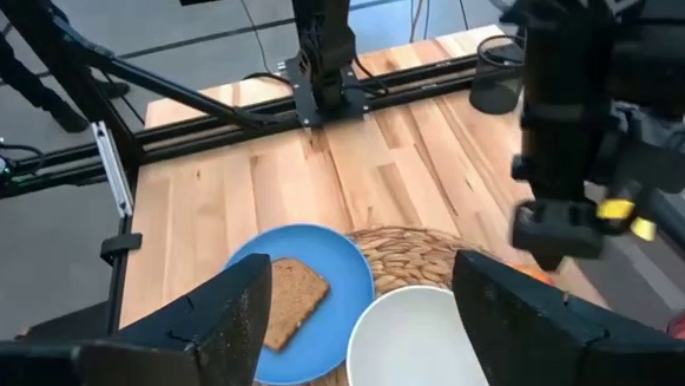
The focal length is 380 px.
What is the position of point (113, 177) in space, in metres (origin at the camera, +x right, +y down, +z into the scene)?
(-0.363, -0.024, 0.592)

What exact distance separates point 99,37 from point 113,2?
0.537m

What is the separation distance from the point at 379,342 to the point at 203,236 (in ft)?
1.021

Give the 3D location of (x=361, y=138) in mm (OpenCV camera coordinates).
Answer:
(32, -93, 662)

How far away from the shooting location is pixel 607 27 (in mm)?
229

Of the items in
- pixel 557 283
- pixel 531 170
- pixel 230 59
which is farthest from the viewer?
pixel 230 59

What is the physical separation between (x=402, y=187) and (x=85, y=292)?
56.81 inches

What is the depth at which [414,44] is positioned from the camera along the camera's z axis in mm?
832

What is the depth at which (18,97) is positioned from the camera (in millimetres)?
2341

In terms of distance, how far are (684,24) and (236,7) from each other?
3.043 meters

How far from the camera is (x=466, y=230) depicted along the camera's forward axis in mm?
534

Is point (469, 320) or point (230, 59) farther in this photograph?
point (230, 59)

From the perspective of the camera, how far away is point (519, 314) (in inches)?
3.06

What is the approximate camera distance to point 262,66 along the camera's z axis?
230.6 cm

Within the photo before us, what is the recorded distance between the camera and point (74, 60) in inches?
19.81

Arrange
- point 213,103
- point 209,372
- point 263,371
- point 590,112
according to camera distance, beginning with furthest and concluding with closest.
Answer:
point 213,103 → point 263,371 → point 590,112 → point 209,372

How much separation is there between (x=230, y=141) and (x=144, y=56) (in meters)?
2.281

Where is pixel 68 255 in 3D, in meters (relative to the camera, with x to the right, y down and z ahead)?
(-1.150, 0.263, 1.559)

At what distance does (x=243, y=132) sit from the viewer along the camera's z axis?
0.678m

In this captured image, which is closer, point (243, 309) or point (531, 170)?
point (243, 309)

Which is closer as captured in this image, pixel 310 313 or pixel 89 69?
pixel 310 313

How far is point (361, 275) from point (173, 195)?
350 millimetres

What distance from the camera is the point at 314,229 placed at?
1.674 feet
